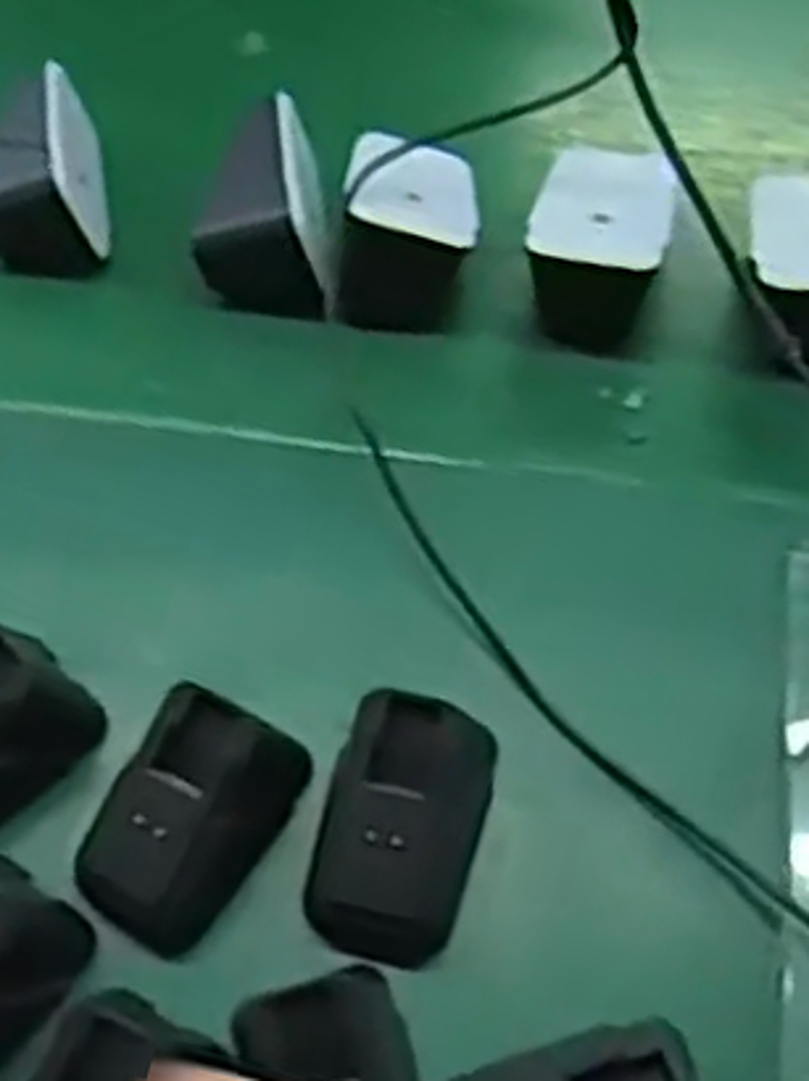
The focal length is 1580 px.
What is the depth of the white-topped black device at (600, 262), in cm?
53.8
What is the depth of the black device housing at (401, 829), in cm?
43.5
